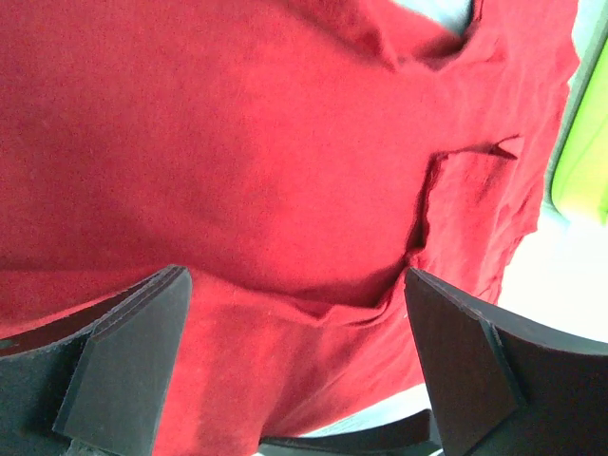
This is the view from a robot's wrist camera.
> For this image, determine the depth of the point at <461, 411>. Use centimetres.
9.8
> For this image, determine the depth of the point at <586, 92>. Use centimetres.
45.5
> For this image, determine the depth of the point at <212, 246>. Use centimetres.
18.3
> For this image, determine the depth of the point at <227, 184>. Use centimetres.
17.8
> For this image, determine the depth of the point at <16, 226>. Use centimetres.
13.0
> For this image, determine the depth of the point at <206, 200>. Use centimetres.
17.4
